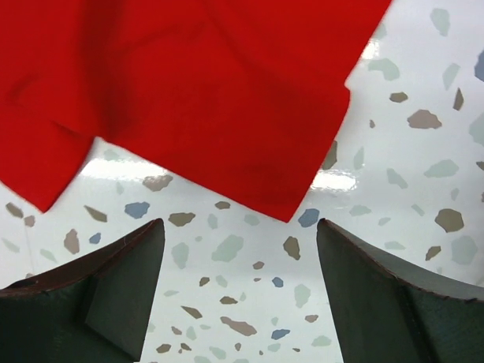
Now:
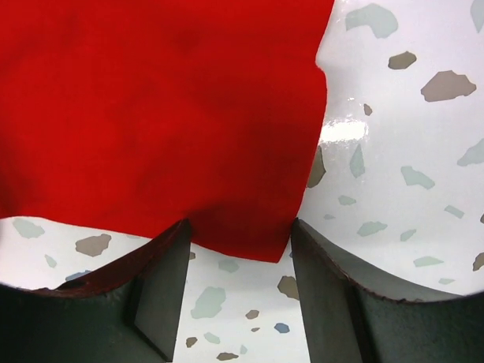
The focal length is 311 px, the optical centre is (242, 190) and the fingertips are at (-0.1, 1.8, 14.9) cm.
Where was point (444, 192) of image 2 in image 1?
[413, 193]
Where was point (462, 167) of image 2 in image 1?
[427, 178]
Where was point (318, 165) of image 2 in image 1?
[332, 155]
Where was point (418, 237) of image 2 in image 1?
[390, 224]
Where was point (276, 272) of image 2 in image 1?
[284, 231]
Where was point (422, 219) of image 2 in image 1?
[395, 211]
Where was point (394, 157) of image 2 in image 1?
[383, 161]
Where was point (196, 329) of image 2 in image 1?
[212, 270]
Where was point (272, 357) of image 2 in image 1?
[264, 308]
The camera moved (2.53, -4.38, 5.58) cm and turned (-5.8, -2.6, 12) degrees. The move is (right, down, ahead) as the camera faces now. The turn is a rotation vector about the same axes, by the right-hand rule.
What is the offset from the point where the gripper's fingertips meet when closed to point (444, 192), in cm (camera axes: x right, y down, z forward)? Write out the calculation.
Match in image 1: (413, 193)
Lens distortion: small
With the camera's turn undone = (413, 193) rotated by (5.8, 2.6, -12) degrees = (427, 123)
Disparity in y = 123 - 192 = -69 px
Pixels from centre = 123 - 190 = -67 px
Depth = (focal length * move down - pixels from centre * move ahead) / disparity = (311 * (-4.38) - (-67) * 5.58) / (-69) = (-1362.18 - (-373.86)) / (-69) = -988.32 / (-69) = 14.3 cm
Right of the camera = (x - centre x) * depth / focal length = (444 - 242) * 14.3 / 311 = 9.3 cm
Down from the camera = (y - centre y) * depth / focal length = (192 - 190) * 14.3 / 311 = 0.1 cm
From the fingertips = (right, down, depth) - fingertips = (9.3, 0.1, 14.3) - (-0.1, 1.8, 14.9) = (9.4, -1.7, -0.6) cm
Between the fingers? no
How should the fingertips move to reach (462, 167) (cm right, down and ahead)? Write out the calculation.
Match in image 1: (427, 178)
Lens distortion: small
With the camera's turn undone = (427, 178) rotated by (5.8, 2.6, -12) degrees = (439, 104)
Disparity in y = 104 - 167 = -63 px
Pixels from centre = 104 - 190 = -86 px
Depth = (focal length * move down - pixels from centre * move ahead) / disparity = (311 * (-4.38) - (-86) * 5.58) / (-63) = (-1362.18 - (-479.88)) / (-63) = -882.3 / (-63) = 14.0 cm
Right of the camera = (x - centre x) * depth / focal length = (462 - 242) * 14.0 / 311 = 9.9 cm
Down from the camera = (y - centre y) * depth / focal length = (167 - 190) * 14.0 / 311 = -1.0 cm
From the fingertips = (right, down, depth) - fingertips = (9.9, -1.0, 14.0) - (-0.1, 1.8, 14.9) = (10.0, -2.8, -0.9) cm
Between the fingers? no
